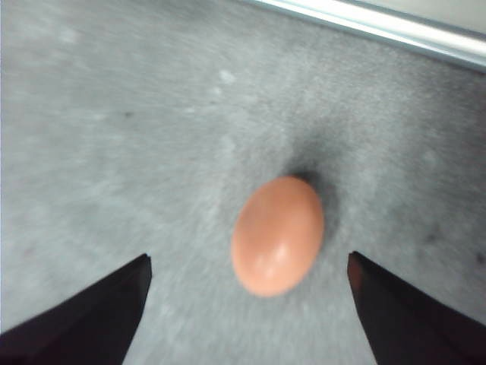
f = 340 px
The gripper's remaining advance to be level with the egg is 0.033 meters.
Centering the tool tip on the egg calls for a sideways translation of 0.013 meters right.
